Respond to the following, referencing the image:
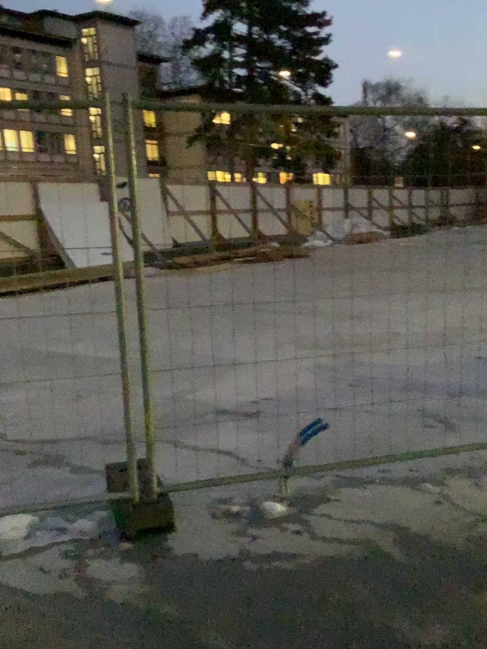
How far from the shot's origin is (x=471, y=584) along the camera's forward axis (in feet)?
9.19

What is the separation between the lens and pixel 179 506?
3.63 meters

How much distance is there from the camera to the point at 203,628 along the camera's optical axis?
2.59m

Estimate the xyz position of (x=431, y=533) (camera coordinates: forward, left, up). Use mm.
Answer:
(3256, -863, -966)

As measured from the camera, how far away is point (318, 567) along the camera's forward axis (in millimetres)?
2989

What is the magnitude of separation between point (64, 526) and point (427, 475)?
1950 mm

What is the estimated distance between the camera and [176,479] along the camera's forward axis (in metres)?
3.95

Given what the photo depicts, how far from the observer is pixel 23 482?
371cm

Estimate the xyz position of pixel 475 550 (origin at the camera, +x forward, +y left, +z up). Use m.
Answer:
(3.08, -1.01, -0.99)

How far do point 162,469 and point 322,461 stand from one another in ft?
3.05

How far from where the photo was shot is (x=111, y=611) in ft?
8.94

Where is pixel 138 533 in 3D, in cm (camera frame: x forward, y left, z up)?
(332, 49, -98)

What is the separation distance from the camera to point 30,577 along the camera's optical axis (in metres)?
2.98

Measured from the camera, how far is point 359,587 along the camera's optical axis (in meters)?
2.82
